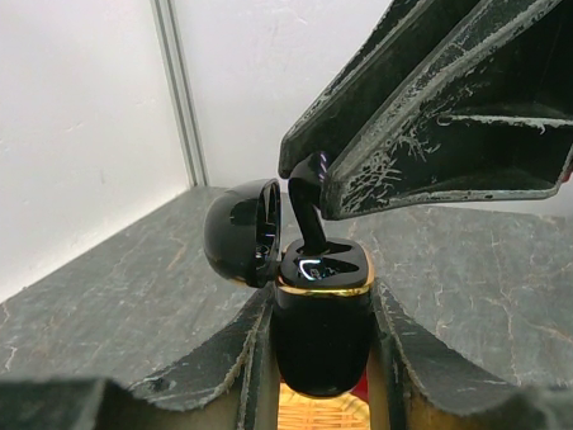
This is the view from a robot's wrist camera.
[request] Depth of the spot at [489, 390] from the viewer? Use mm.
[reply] 68 mm from the camera.
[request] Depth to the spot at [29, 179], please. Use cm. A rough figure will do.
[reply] It's about 74 cm away.
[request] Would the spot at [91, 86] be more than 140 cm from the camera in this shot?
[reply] no
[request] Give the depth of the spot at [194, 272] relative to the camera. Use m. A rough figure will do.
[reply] Somewhere near 0.69 m.
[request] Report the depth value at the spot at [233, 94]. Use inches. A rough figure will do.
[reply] The camera is 37 in from the spot at [233, 94].
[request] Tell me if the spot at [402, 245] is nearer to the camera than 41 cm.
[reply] no
